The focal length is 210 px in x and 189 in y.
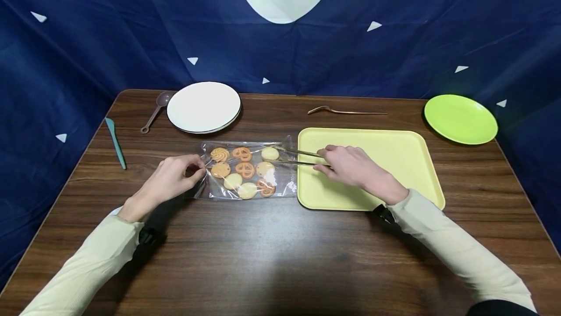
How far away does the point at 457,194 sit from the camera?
0.451 meters

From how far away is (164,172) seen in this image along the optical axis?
1.149 feet

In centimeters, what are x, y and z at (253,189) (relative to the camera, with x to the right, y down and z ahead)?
(-7.5, 7.7, 44.2)

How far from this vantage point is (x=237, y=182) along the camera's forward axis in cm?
44.6

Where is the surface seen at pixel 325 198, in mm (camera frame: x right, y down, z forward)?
(82, 97, 442)

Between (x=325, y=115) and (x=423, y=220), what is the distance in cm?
35.6

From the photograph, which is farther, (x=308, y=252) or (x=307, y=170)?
(x=307, y=170)

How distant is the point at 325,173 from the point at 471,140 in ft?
1.278

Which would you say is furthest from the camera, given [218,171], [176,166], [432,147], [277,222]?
[432,147]

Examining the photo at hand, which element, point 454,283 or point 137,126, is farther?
point 137,126

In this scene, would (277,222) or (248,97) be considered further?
(248,97)

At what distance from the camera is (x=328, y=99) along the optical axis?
592 mm

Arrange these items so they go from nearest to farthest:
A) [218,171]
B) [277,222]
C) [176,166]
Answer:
[176,166], [277,222], [218,171]

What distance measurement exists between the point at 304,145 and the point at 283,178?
100mm

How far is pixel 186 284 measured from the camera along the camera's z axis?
1.180 ft

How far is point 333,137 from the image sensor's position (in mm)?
483

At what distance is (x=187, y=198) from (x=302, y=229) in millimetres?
248

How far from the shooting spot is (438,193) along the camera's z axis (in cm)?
43.9

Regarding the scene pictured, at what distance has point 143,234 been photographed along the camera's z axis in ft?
1.068

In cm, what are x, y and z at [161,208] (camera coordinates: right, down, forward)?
(-25.7, 11.5, 42.0)

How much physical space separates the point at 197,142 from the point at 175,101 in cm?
13.2

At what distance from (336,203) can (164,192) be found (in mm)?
327

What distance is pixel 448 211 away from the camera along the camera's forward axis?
438 millimetres
